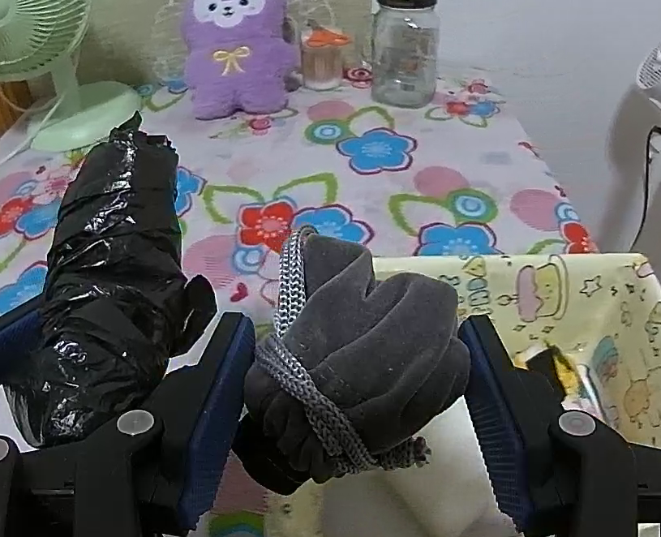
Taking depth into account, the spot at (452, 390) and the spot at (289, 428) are 4 cm apart.
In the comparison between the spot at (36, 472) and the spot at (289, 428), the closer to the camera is the spot at (36, 472).
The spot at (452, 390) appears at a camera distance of 11 cm.
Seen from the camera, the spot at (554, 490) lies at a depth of 7 cm.
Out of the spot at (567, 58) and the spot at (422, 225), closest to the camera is the spot at (422, 225).
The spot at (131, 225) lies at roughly 14 cm from the camera.
